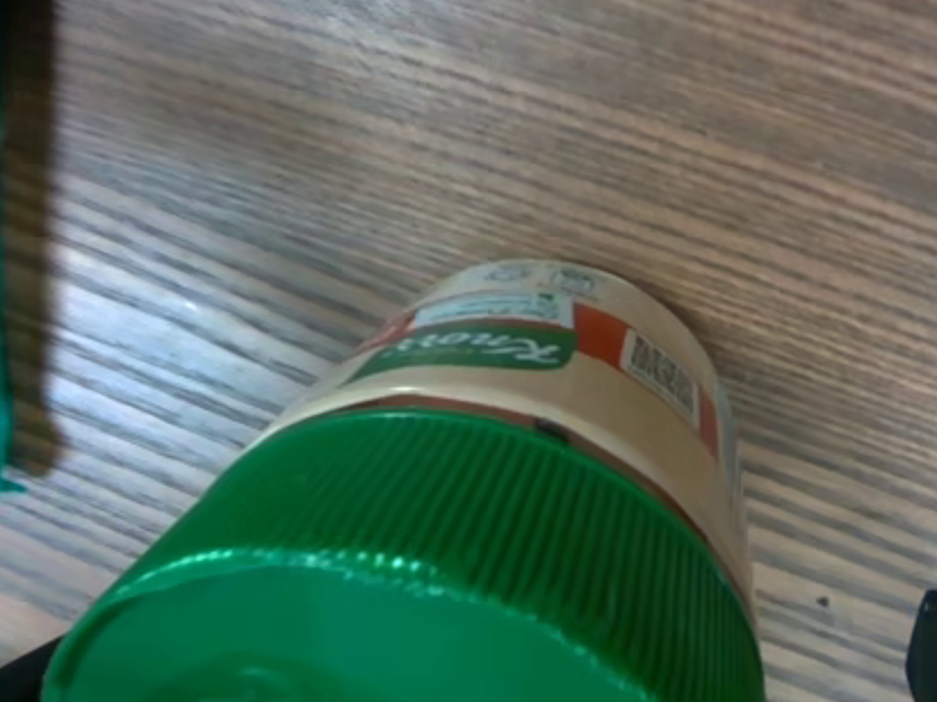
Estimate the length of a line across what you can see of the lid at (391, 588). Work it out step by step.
True size ≈ 5.4 cm
Edge pixels: (112, 588), (730, 588)
Size in pixels = 730 - 112 = 618 px
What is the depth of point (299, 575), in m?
0.06
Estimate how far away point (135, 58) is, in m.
0.13
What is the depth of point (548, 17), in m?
0.11
